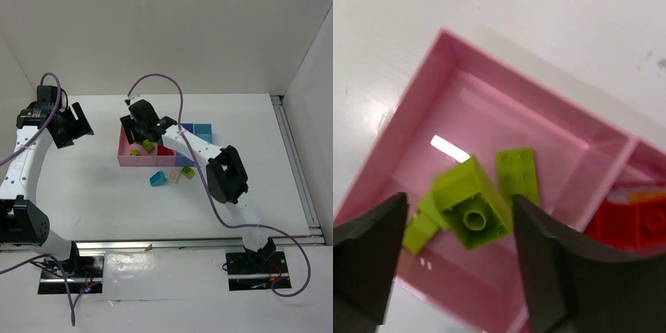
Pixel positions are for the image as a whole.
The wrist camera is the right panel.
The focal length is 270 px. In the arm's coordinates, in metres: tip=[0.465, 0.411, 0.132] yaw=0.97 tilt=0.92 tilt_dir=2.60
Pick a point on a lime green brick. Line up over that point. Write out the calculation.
Lime green brick: pixel (474, 208)
Going straight down, the gripper lands at: (461, 197)
Offset right in the picture ≈ 0.006 m
Offset up in the picture ≈ -0.008 m
Picture right, in the arm's axes = (cos(yaw), sin(yaw)) = (cos(0.97), sin(0.97)) = (0.565, 0.825)
Picture up, in the arm's axes = (-sin(yaw), cos(yaw)) = (-0.825, 0.565)
Move = offset right · picture right + offset up · picture up = 0.006 · (0.565, 0.825) + (-0.008) · (-0.825, 0.565) = (0.010, 0.000) m
New position = tip + move = (0.465, 0.411) + (0.010, 0.000) = (0.475, 0.411) m
Distance to move = √(0.010² + 0.000²) = 0.010 m
Lined up to begin with (within 0.02 m)? 0.010 < 0.02, so yes
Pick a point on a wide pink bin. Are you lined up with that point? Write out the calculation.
Wide pink bin: pixel (414, 118)
Going straight down, the gripper lands at: (461, 197)
Offset right in the picture ≈ -0.047 m
Offset up in the picture ≈ 0.061 m
Picture right, in the arm's axes = (cos(yaw), sin(yaw)) = (cos(0.97), sin(0.97)) = (0.565, 0.825)
Picture up, in the arm's axes = (-sin(yaw), cos(yaw)) = (-0.825, 0.565)
Move = offset right · picture right + offset up · picture up = -0.047 · (0.565, 0.825) + 0.061 · (-0.825, 0.565) = (-0.077, -0.004) m
New position = tip + move = (0.465, 0.411) + (-0.077, -0.004) = (0.388, 0.407) m
Distance to move = √((-0.077)² + (-0.004)²) = 0.077 m
Lined up (within 0.02 m)? 0.077 ≥ 0.02, so no
